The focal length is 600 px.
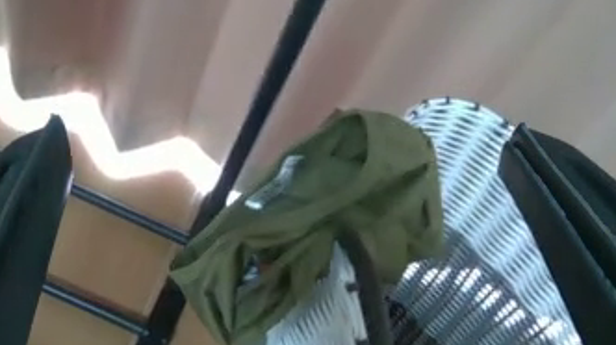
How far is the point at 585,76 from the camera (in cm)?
72.0

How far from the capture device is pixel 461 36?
27.13 inches

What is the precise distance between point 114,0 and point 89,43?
10.3 cm

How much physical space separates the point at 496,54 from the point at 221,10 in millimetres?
321

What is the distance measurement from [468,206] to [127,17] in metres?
0.465

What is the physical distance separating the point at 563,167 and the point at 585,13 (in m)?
0.590

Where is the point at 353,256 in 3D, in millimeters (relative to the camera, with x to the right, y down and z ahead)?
(29, 55, 398)

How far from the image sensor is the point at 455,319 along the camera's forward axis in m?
0.642

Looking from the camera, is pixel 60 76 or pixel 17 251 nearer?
pixel 17 251

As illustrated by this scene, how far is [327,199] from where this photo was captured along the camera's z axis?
1.277 ft

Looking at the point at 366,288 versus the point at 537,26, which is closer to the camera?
the point at 366,288

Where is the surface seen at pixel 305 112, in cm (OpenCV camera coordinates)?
(-0.5, -8.0, 80.2)

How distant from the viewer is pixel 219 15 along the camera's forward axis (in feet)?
2.331

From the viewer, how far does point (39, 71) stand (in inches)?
32.56

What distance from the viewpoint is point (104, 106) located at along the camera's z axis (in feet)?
2.831

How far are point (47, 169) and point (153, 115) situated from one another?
730mm

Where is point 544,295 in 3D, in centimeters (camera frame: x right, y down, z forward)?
(21.0, 11.1, 55.8)

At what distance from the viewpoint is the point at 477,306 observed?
24.04 inches

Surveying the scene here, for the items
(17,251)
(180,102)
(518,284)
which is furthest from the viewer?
(180,102)

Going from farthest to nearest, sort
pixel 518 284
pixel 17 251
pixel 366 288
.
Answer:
pixel 518 284, pixel 366 288, pixel 17 251

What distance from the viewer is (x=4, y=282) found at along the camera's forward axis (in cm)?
10.8

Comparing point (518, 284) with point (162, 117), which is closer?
point (518, 284)

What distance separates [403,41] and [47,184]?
602 mm
